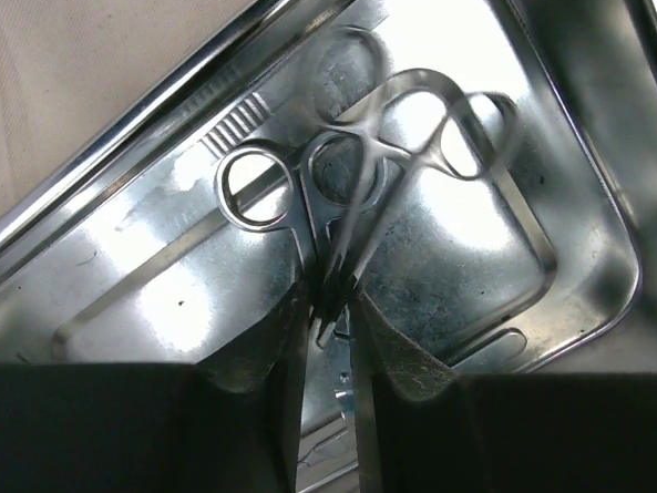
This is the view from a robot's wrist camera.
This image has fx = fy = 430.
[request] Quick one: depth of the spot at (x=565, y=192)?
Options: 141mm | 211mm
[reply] 141mm
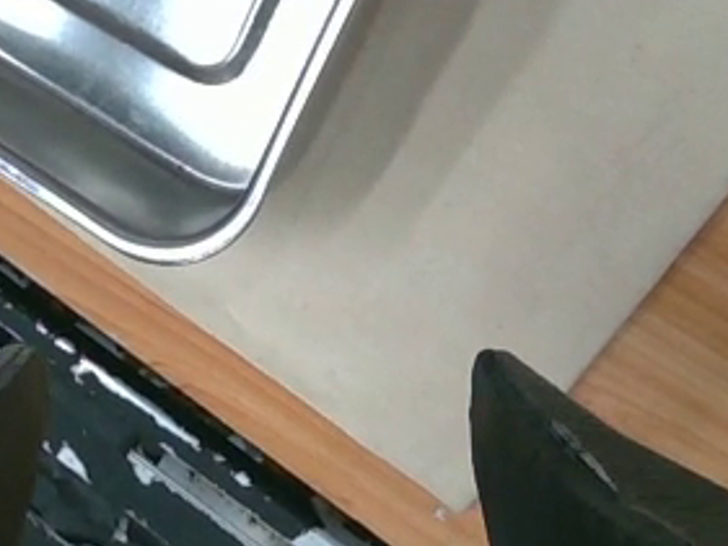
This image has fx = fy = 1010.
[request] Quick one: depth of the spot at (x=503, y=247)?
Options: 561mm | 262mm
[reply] 262mm
